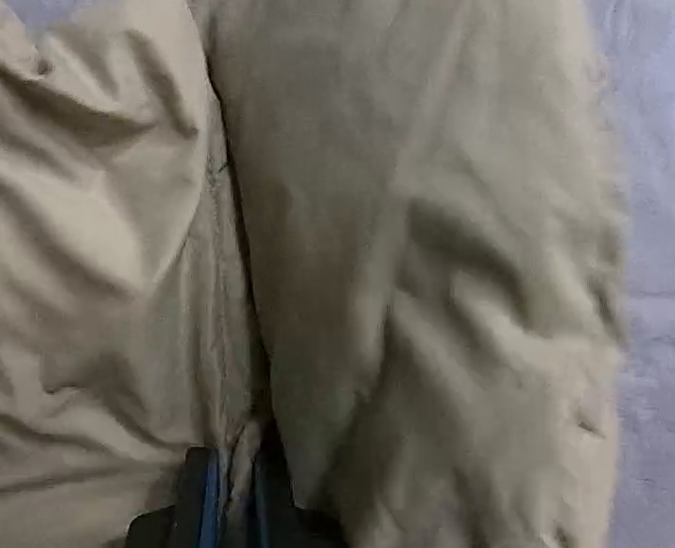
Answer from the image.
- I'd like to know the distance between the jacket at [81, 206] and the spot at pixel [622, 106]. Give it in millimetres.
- About 139 millimetres
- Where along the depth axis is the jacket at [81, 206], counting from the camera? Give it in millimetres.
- About 122 millimetres
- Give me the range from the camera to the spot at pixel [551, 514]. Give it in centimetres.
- About 7.8 centimetres
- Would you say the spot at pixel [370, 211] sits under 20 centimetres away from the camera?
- Yes
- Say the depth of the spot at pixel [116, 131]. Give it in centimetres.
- About 12.9 centimetres
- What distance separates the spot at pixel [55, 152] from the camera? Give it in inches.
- About 4.9 inches
